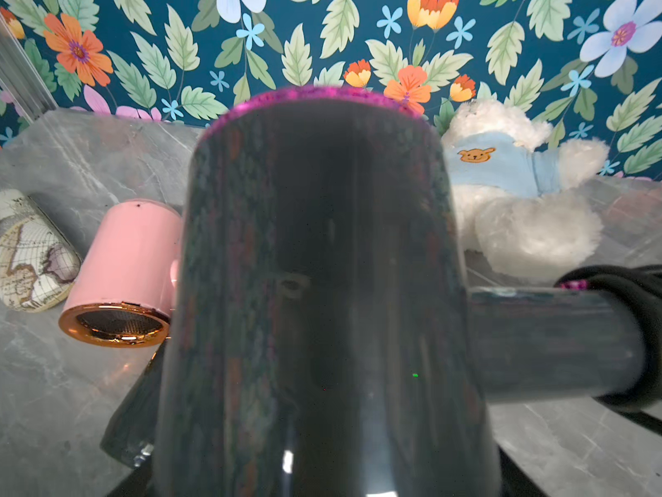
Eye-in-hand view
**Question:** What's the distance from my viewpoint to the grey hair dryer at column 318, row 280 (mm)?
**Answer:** 61 mm.

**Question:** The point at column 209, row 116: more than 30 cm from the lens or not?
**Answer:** Yes.

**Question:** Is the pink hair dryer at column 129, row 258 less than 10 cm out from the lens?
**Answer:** No.

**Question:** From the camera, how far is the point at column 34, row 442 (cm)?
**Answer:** 20.5 cm.

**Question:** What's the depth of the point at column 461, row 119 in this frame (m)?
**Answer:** 0.364 m.

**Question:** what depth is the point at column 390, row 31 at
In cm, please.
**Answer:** 37.7 cm.

